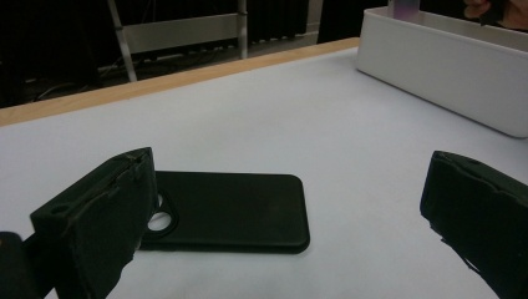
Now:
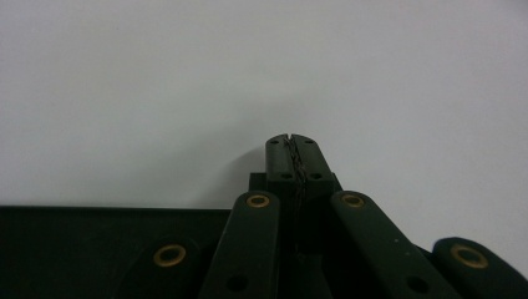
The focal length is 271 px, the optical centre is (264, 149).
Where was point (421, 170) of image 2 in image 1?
[344, 170]
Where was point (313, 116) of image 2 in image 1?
[296, 151]
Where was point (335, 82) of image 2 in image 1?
[307, 140]
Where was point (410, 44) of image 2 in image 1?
[344, 126]
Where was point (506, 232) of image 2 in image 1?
[381, 190]
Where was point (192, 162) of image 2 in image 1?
[245, 165]
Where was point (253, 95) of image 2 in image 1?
[270, 144]
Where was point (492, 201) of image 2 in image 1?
[377, 180]
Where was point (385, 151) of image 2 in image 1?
[328, 163]
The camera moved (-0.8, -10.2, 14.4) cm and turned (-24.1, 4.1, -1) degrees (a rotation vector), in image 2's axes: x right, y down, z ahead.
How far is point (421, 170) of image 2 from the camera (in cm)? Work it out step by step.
In image 1: (344, 170)
Lens distortion: small
Without the rotation = (344, 170) rotated by (24.1, -4.1, 1) degrees = (328, 54)
Parallax in y = 54 − 170 = -116 px
Pixels from centre = 54 − 149 = -95 px
Depth = (focal length × move down − pixels from centre × move ahead) ÷ parallax = (271 × (-10.2) − (-95) × 14.4) ÷ (-116) = (-2764.2 − (-1368)) ÷ (-116) = -1396.2 ÷ (-116) = 12.0 cm
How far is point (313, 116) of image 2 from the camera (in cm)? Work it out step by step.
In image 1: (296, 151)
Lens distortion: small
Without the rotation = (296, 151) rotated by (24.1, -4.1, 1) degrees = (279, 31)
Parallax in y = 31 − 116 = -85 px
Pixels from centre = 31 − 149 = -118 px
Depth = (focal length × move down − pixels from centre × move ahead) ÷ parallax = (271 × (-10.2) − (-118) × 14.4) ÷ (-85) = (-2764.2 − (-1699.2)) ÷ (-85) = -1065 ÷ (-85) = 12.5 cm
